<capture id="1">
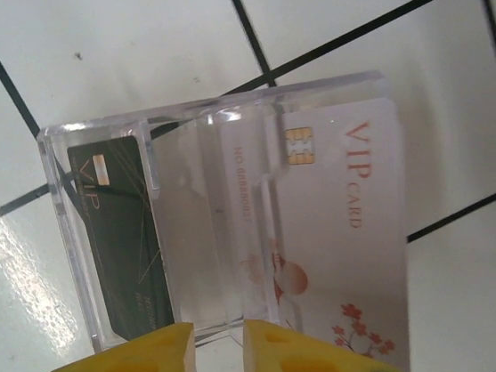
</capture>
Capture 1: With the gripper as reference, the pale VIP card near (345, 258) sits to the right.
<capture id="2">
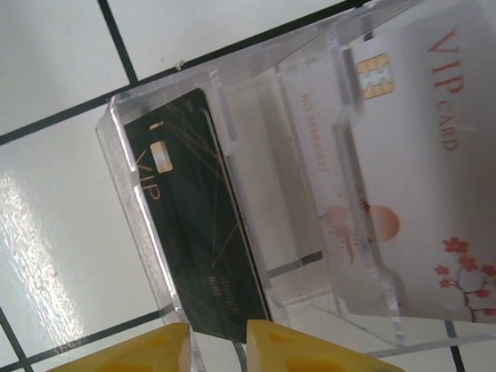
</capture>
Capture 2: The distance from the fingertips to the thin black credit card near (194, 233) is 0.042 meters.
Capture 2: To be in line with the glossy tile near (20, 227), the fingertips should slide 0.089 meters to the left.
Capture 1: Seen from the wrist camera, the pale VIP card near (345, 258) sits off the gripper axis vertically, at 0.009 meters up.
